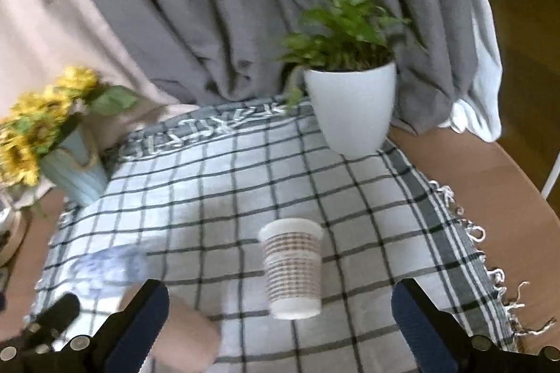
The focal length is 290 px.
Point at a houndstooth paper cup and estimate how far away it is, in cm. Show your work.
Pixel: (292, 254)
Opposite edges: (264, 269), (320, 269)
Span in pixels = 320 - 264 = 56 px
Actual span ≈ 5.7 cm
Depth = focal length · actual span / span in pixels = 290 · 5.7 / 56 = 29.5 cm
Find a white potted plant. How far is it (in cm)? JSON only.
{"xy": [347, 62], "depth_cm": 38.3}
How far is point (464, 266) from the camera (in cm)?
28.9
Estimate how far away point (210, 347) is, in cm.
27.7
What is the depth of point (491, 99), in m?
0.386
